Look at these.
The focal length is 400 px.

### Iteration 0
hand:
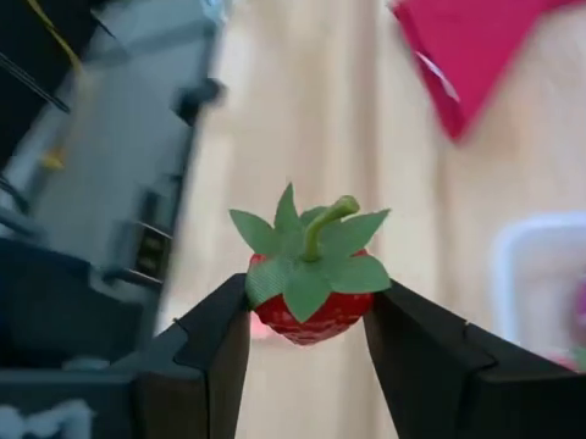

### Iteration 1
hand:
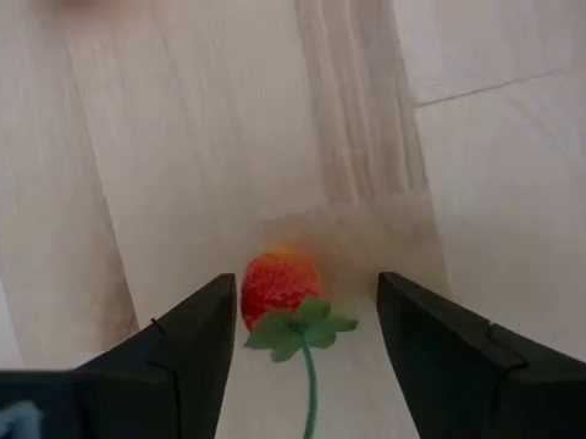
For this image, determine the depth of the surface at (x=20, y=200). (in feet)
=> 0.4 ft, roughly.
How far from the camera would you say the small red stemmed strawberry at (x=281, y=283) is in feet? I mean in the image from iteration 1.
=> Estimated at 0.3 ft.
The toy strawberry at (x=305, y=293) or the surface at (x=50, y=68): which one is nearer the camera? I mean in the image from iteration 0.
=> The toy strawberry at (x=305, y=293) is the nearer one.
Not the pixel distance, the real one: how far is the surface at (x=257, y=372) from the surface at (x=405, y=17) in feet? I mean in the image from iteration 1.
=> 0.4 ft
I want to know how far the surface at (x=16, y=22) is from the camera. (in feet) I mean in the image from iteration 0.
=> 6.2 ft.
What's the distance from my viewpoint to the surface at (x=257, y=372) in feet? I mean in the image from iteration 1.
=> About 0.4 ft.
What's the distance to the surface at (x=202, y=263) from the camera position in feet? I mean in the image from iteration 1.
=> That's 0.4 ft.
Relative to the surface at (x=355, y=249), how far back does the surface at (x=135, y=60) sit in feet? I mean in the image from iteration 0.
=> 6.4 ft behind.
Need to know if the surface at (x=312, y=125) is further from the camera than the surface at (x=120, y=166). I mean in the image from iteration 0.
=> No
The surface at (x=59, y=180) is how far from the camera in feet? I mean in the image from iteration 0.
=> Its depth is about 6.1 ft.
